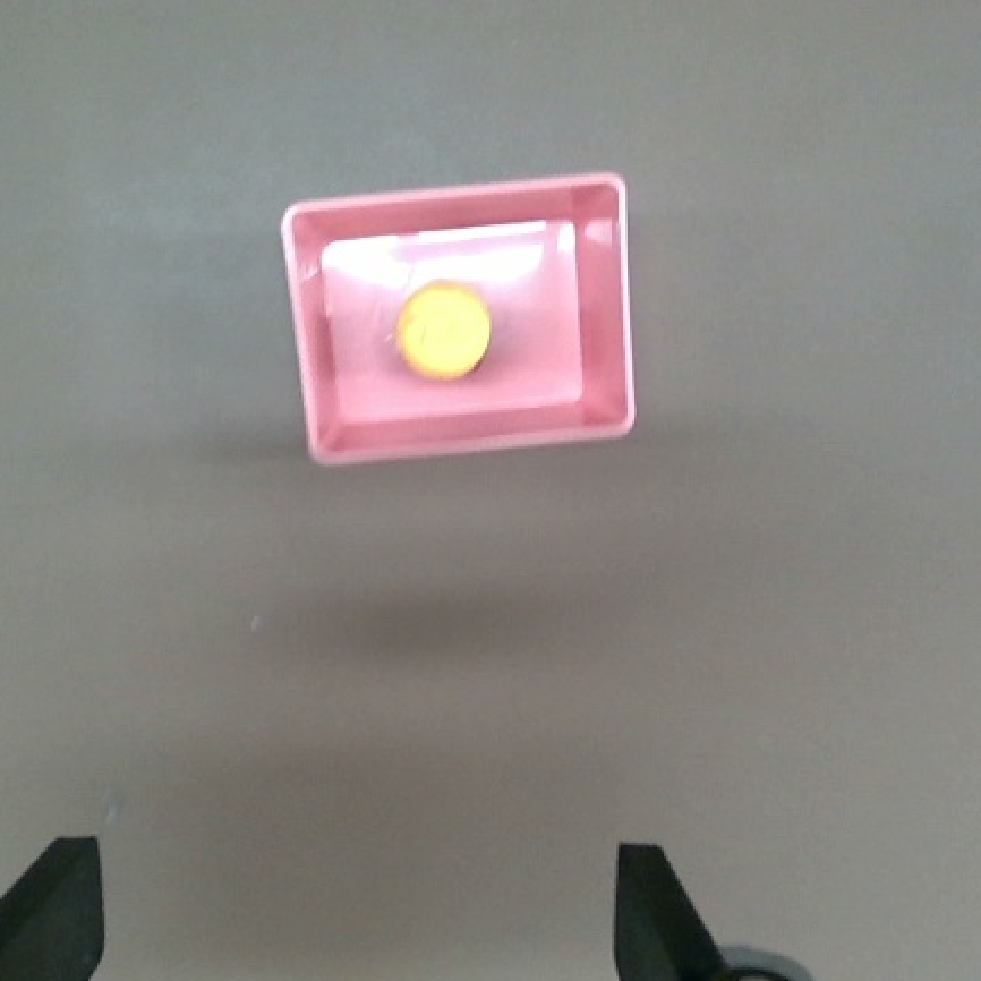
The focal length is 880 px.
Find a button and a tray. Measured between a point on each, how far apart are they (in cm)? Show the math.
Button: at (438, 331), depth ≈ 36.6 cm
Tray: at (587, 318), depth ≈ 43.3 cm
Gap across the image ≈ 7.8 cm
Depth gap = 43.3 − 36.6 = 6.7 cm
Total distance = √(gap across the image² + depth gap²) = √(7.8² + 6.7²) = 10.3 cm
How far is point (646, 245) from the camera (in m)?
0.438
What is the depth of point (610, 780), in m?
0.507
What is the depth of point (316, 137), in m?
0.421
